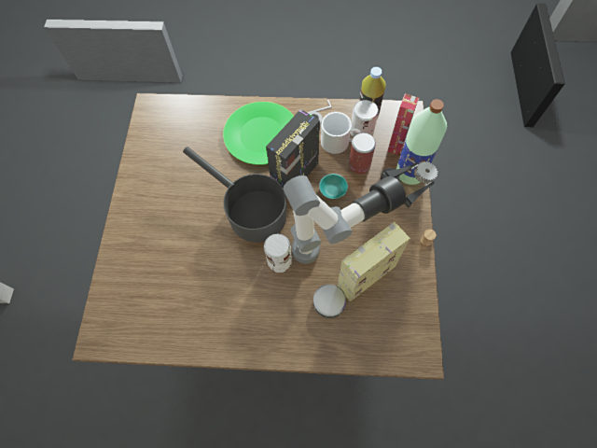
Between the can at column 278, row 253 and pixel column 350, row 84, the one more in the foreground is the can at column 278, row 253.
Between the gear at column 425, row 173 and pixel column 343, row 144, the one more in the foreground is the gear at column 425, row 173.
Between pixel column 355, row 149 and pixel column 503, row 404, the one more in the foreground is pixel column 355, row 149.
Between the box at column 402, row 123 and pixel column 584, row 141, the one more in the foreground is the box at column 402, row 123.
